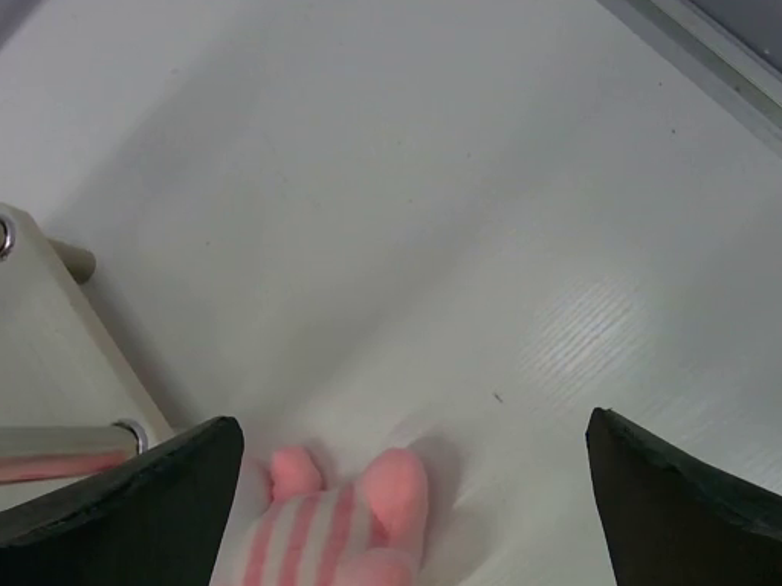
Query: Is the pink striped toy inside 90 millimetres of the manipulator's finger tips? Format: JSON
Result: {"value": false}
